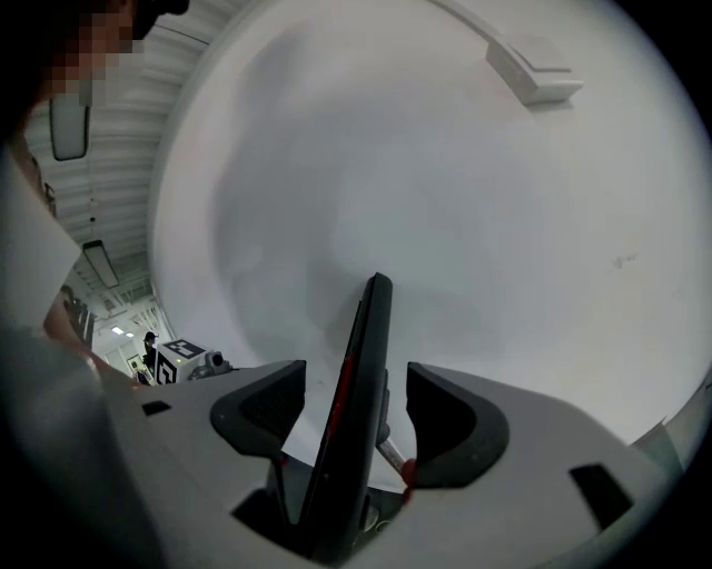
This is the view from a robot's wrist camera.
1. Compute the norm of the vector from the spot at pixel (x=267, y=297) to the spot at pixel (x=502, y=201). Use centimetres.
about 42.1 cm
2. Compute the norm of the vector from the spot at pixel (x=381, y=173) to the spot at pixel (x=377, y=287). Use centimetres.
about 14.5 cm
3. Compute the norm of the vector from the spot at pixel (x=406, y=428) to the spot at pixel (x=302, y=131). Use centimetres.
about 57.4 cm
